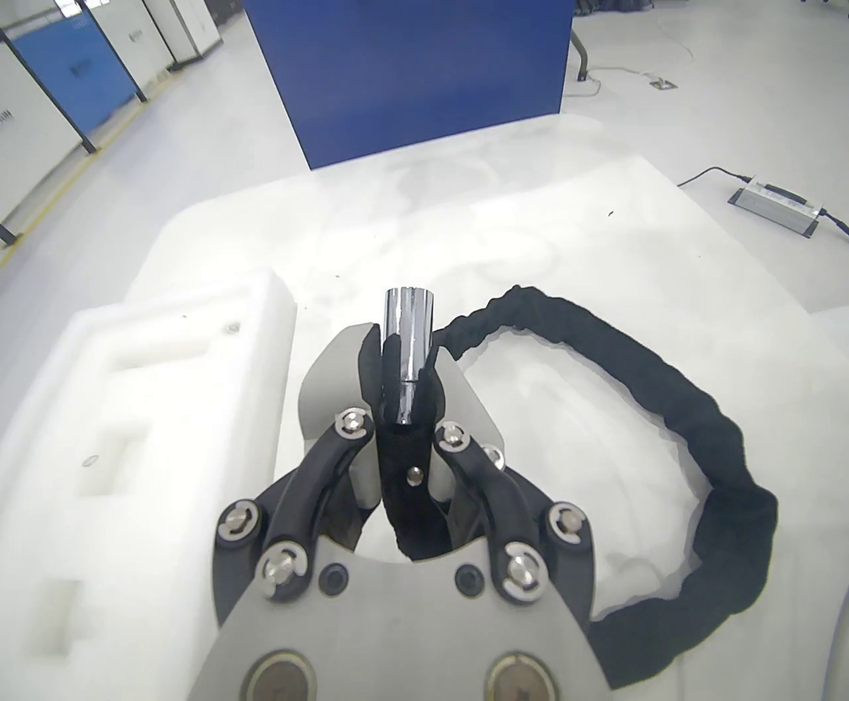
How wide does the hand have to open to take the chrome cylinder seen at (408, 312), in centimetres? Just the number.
1.6
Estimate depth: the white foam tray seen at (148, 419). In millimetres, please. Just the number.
210
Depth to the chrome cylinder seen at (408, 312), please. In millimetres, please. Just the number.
114
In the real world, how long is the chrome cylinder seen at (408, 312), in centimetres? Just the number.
4.9
